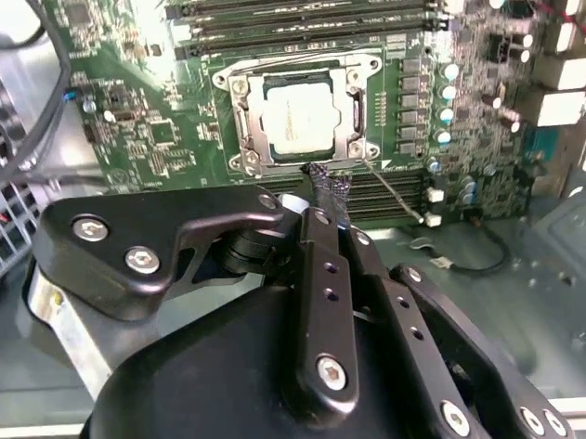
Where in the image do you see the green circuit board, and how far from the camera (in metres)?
(135, 117), 0.226 metres

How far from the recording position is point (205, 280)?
0.102m

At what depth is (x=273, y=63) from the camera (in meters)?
0.218

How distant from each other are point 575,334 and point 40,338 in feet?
0.741

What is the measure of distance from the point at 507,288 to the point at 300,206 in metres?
0.158

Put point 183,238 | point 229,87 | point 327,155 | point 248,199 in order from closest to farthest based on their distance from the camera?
point 183,238, point 248,199, point 229,87, point 327,155

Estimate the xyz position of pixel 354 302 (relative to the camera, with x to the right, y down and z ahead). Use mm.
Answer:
(17, 23, 105)

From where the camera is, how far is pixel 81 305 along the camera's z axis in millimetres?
69

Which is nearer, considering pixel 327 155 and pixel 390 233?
pixel 327 155

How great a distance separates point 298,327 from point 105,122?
0.227 m

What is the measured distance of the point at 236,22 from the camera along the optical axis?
0.207 meters

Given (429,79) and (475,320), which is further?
(429,79)

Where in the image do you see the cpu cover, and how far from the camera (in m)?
[354,113], 0.231 m

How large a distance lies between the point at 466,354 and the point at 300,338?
53 mm

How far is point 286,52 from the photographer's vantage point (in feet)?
0.709

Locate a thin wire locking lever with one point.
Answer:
(395,191)

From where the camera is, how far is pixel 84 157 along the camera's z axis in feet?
0.881

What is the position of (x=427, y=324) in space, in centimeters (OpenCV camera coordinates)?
(3.8, 3.0, 10.4)

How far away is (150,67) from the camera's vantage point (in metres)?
0.223

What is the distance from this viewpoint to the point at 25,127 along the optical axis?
25.7cm
